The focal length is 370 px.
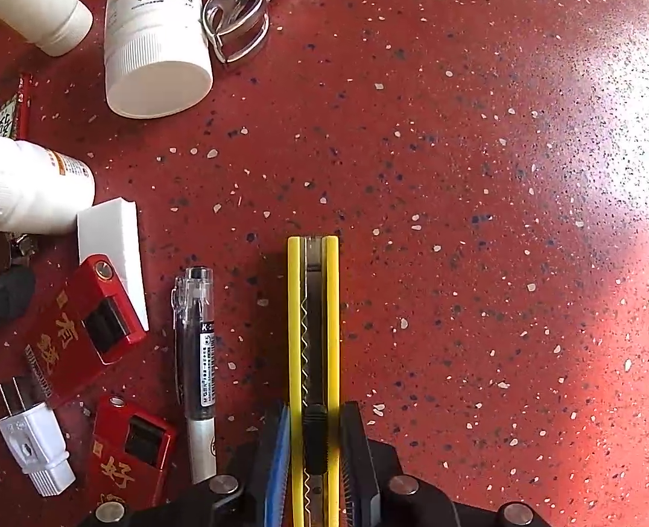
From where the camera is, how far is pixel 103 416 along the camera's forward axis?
0.414ft

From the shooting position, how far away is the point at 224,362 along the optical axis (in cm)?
13.5

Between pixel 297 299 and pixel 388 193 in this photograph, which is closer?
pixel 297 299

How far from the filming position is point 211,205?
14.1 centimetres

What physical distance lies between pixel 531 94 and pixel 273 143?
0.395ft

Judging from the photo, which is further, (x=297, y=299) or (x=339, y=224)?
(x=339, y=224)

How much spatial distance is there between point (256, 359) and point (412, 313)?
6.2 cm

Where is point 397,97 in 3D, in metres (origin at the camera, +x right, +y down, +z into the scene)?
(0.030, -0.070, 0.143)

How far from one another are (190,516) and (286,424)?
0.047 meters

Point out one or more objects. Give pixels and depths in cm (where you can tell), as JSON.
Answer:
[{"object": "red speckled table", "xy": [523, 268]}, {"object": "yellow utility knife", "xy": [313, 364], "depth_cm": 11.7}]

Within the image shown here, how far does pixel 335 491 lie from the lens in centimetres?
10.8

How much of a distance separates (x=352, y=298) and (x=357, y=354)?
0.021m

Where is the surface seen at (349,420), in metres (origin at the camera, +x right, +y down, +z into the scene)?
(0.008, 0.046, 0.102)

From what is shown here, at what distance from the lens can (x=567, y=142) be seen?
0.458ft

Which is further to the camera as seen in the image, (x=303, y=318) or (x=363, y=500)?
(x=303, y=318)

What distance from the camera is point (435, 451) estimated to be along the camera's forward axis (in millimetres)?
131

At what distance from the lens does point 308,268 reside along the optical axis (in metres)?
0.120

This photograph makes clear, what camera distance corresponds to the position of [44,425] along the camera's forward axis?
12.0 cm
